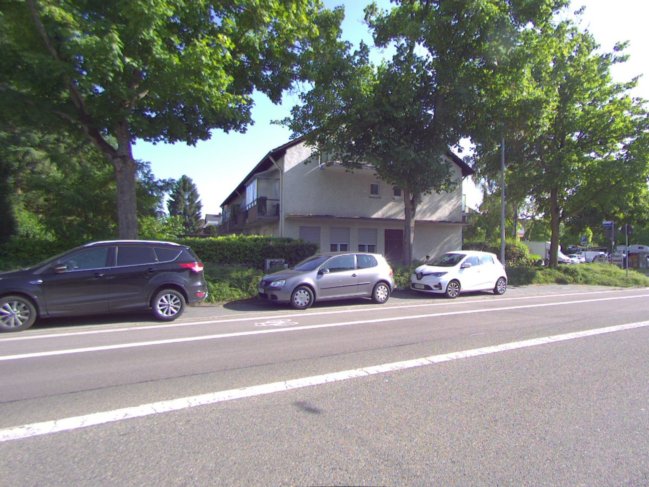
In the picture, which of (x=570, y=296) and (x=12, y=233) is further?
(x=12, y=233)

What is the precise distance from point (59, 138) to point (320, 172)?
52.2 feet

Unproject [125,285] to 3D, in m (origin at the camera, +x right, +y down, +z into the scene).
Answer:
(-4.16, 0.84, 8.64)

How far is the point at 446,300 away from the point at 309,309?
4.15 meters

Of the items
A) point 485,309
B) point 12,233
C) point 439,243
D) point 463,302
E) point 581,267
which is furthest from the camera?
point 439,243

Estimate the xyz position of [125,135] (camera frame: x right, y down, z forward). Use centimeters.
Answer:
(-568, -296, 1180)

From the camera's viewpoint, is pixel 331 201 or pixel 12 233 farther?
pixel 331 201

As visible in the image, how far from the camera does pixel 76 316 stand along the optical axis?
9.02 m

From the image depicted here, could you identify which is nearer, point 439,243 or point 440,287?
point 440,287

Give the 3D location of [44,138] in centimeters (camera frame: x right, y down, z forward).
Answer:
(-1609, -581, 2398)

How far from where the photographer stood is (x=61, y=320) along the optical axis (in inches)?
340

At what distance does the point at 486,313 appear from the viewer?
8932 mm

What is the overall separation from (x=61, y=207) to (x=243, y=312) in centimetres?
992

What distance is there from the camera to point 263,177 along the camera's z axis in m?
26.8

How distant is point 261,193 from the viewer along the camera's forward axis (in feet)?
76.2

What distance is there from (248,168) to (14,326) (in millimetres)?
20881

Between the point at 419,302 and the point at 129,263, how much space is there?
24.1ft

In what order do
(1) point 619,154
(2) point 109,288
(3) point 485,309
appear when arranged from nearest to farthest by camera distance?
1. (2) point 109,288
2. (3) point 485,309
3. (1) point 619,154

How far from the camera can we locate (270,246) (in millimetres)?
17130

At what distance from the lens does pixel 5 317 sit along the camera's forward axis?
305 inches

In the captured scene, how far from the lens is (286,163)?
73.1 feet

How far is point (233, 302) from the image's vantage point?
11.3 meters

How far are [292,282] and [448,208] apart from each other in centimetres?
1816
